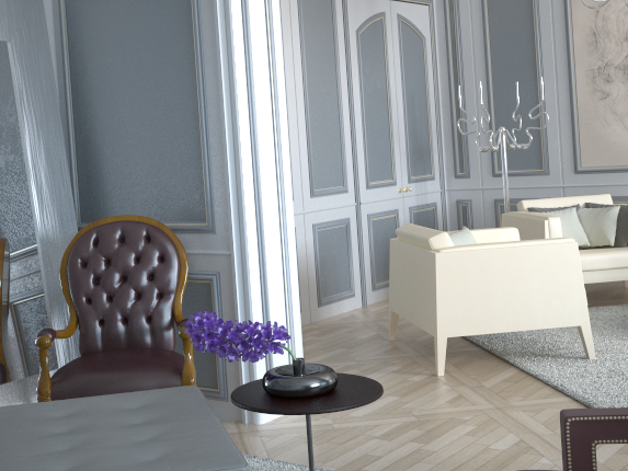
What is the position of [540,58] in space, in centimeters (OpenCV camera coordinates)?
(155, -122, 675)

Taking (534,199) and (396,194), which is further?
(396,194)

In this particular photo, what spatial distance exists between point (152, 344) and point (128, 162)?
0.80 meters

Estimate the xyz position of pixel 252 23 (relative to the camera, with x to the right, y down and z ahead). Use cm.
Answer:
(-24, -83, 375)

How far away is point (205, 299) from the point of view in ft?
12.7

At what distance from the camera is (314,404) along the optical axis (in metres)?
2.53

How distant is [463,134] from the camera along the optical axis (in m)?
6.59

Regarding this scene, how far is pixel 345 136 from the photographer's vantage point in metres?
6.18

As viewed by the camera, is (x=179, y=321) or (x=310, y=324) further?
(x=310, y=324)

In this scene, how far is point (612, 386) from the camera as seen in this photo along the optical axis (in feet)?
13.3

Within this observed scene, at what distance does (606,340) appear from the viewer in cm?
491

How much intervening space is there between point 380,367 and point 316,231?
144 centimetres

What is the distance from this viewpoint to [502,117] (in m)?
6.96

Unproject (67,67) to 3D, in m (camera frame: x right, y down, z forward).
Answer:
(-1.09, -0.74, 4.18)

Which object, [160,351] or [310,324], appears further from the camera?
[310,324]

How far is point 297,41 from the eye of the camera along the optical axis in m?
5.75

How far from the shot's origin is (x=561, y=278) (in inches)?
177

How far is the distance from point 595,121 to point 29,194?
4.08 m

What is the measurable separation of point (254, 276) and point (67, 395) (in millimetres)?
853

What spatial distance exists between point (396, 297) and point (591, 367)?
1065mm

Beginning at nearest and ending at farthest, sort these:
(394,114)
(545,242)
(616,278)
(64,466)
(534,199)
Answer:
(64,466)
(545,242)
(616,278)
(534,199)
(394,114)

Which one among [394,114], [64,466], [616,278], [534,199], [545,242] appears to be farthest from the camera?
[394,114]

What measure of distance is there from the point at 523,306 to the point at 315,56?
2204 millimetres
